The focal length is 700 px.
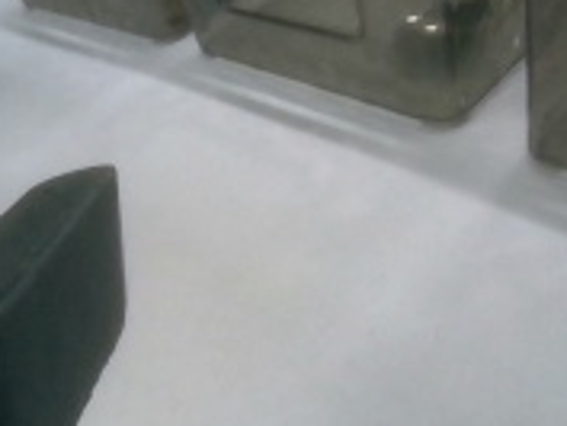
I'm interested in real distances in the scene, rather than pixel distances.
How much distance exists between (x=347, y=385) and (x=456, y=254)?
5.5cm

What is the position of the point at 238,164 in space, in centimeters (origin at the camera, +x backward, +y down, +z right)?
(-27.1, -1.9, -1.7)

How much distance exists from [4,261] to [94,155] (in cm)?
23.3

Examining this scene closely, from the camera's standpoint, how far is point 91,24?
0.40 m

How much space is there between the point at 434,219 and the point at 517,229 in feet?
0.09

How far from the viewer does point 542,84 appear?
0.695 feet

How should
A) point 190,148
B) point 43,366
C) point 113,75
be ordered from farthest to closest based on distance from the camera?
point 113,75
point 190,148
point 43,366

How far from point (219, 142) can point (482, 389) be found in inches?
5.90

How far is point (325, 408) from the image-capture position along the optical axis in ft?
0.61

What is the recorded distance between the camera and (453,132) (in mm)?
256

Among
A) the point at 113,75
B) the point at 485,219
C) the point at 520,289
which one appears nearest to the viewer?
the point at 520,289

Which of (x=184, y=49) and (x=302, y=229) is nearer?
(x=302, y=229)

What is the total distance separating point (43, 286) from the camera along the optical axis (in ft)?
0.24

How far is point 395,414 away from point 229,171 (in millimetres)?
122

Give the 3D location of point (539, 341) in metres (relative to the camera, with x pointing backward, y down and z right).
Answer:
(-0.186, 0.034, 0.068)

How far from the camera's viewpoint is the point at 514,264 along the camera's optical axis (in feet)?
0.68

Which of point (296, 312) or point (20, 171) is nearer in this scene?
point (296, 312)

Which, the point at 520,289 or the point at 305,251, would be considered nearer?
the point at 520,289

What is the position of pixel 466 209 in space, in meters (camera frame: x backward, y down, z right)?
(-0.226, -0.001, 0.060)

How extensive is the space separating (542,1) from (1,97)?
272 millimetres

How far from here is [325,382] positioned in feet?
0.63

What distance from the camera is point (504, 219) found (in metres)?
0.22

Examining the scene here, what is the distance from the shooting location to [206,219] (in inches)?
9.88
